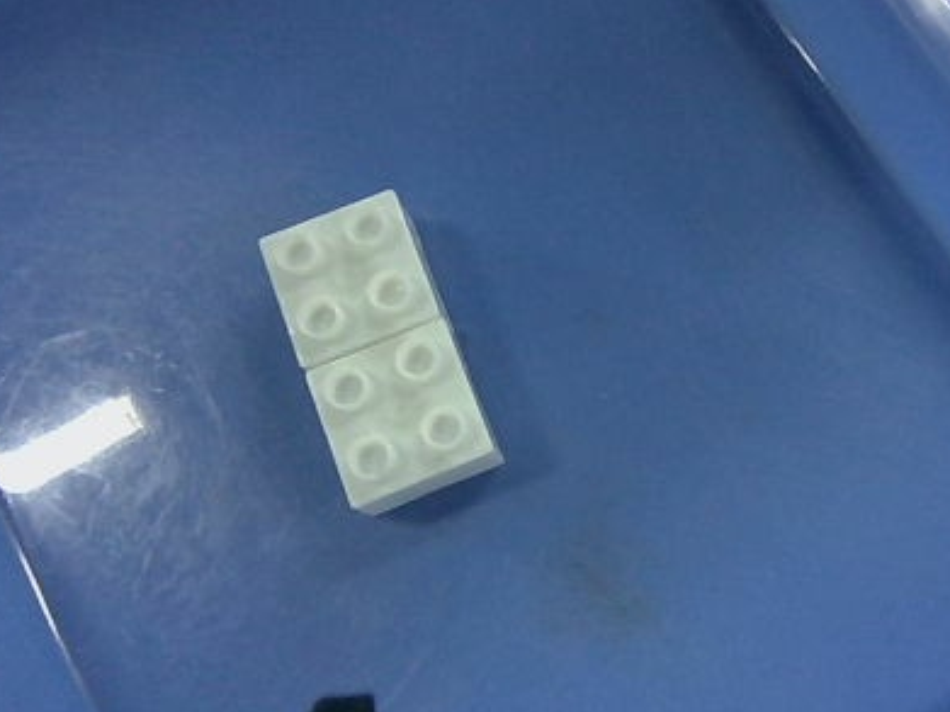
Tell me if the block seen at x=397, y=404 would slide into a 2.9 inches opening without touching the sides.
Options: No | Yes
Yes
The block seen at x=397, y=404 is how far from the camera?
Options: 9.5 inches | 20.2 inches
9.5 inches
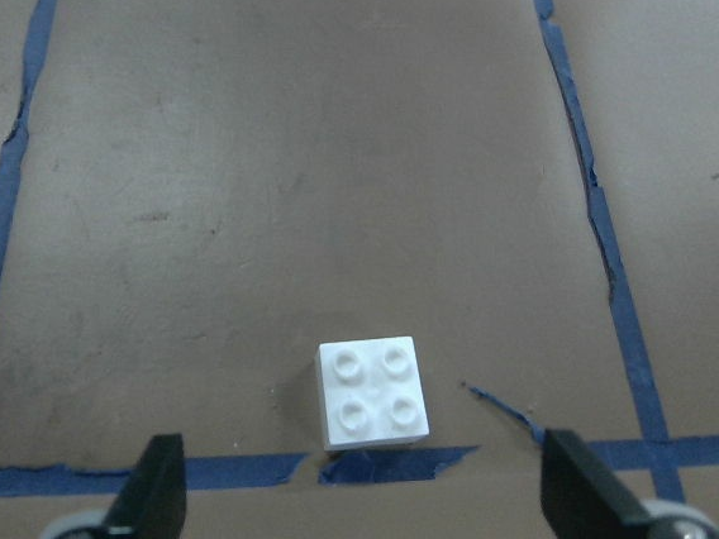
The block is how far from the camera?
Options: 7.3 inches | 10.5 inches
7.3 inches
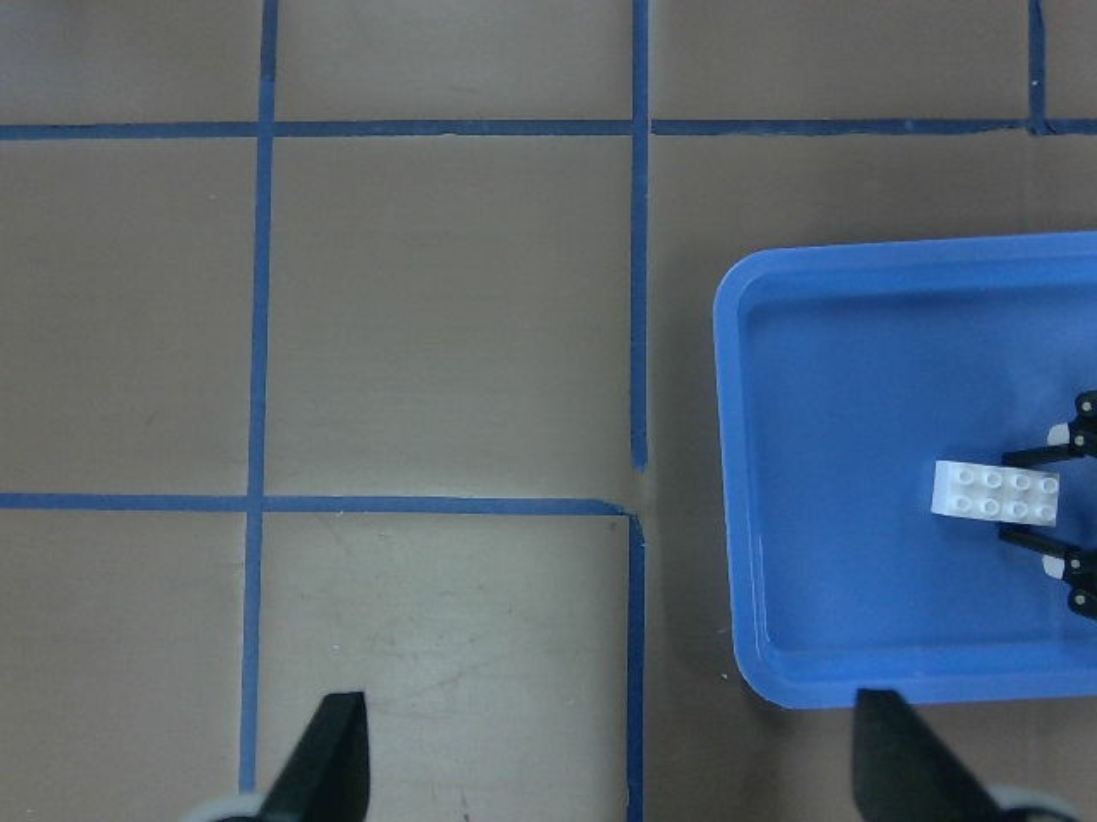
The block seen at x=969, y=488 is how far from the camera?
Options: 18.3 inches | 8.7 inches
18.3 inches
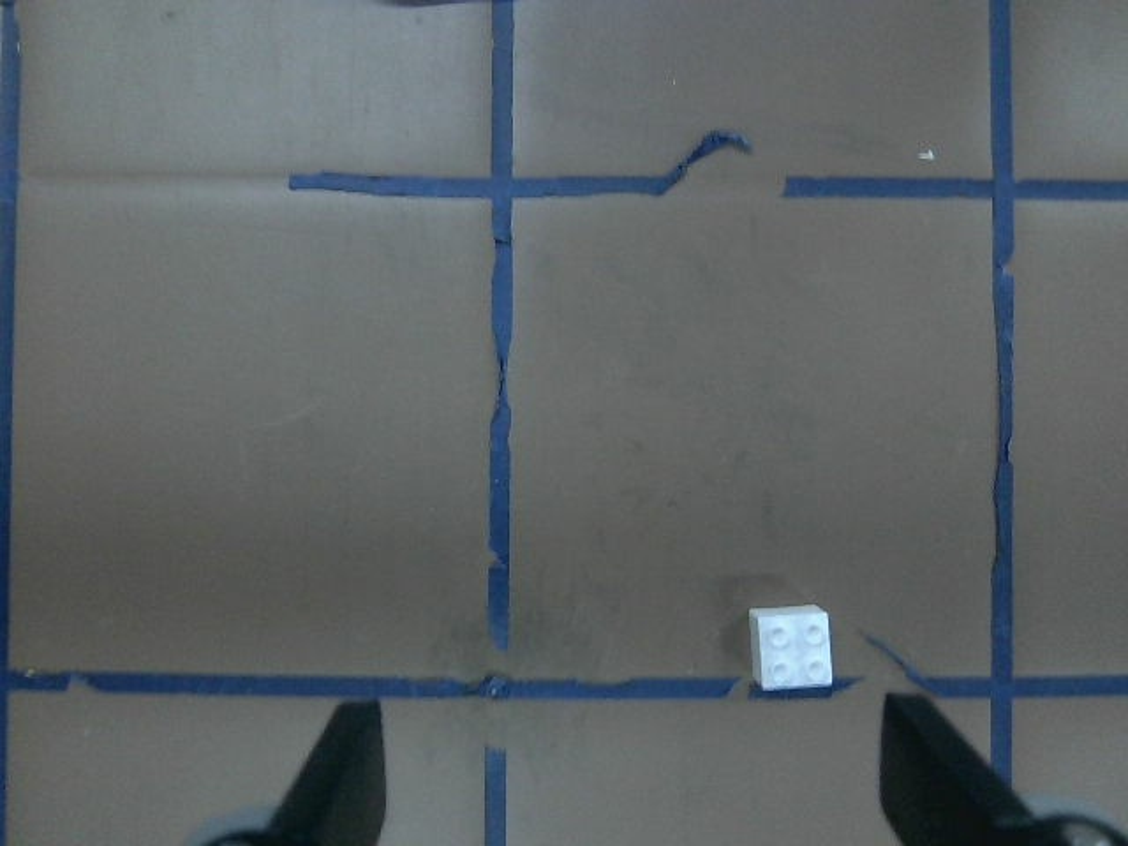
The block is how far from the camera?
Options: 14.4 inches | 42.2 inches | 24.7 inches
14.4 inches
